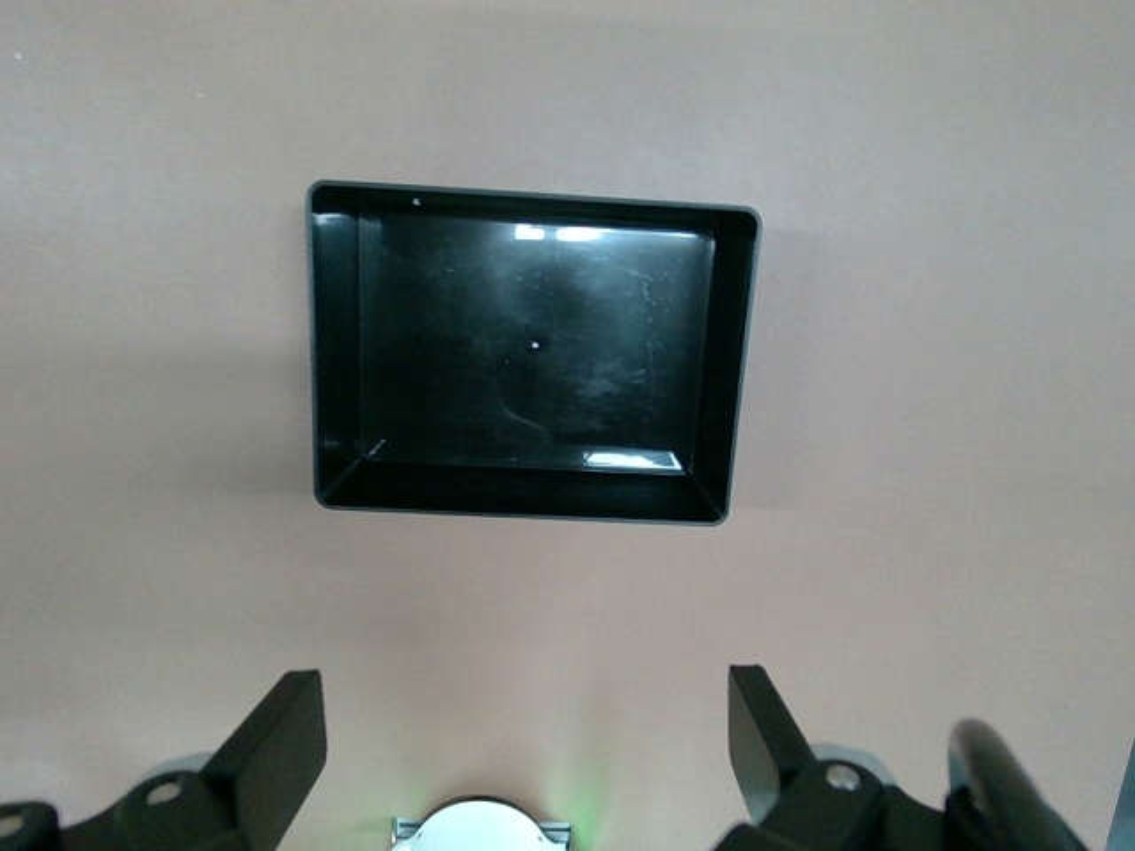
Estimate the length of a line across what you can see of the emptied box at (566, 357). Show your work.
Physical span: about 32.4 cm
Edges: (312, 343), (742, 367)
Span in the image = sqrt((742 - 312)^2 + (367 - 343)^2) = 431 px
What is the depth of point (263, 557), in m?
0.644
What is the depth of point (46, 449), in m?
0.614
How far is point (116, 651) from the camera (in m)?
0.663
